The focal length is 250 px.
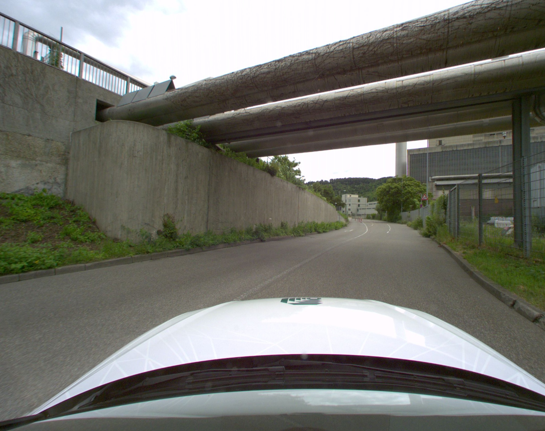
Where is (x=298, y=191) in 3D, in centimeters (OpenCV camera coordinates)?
(220, -198, 1995)

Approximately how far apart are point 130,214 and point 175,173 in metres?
2.17

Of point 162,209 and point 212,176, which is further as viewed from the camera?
point 212,176

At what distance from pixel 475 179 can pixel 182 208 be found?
11083mm

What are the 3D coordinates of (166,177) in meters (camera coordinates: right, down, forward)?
(-3.87, -1.41, 9.65)

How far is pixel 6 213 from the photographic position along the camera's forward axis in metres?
8.13

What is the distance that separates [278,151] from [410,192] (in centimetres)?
5844

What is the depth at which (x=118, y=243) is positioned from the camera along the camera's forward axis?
763 cm

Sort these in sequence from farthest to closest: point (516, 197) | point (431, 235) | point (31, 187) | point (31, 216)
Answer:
point (431, 235) → point (31, 187) → point (31, 216) → point (516, 197)

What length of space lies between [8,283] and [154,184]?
461cm

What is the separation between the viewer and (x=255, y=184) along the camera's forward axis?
14.6 meters

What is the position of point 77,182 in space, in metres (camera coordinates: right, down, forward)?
(-7.23, -1.26, 10.07)

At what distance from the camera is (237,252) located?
884 cm

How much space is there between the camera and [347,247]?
32.5ft

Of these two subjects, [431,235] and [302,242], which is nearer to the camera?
[302,242]

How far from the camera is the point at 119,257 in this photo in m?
7.11

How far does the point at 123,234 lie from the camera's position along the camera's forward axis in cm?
876

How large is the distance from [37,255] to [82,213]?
12.1 ft

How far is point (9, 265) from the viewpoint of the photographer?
5.65 m

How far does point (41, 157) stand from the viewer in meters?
9.96

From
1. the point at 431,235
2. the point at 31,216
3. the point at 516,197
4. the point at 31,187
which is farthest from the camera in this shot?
the point at 431,235

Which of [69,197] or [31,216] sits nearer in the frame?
[31,216]

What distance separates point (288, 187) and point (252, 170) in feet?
15.2
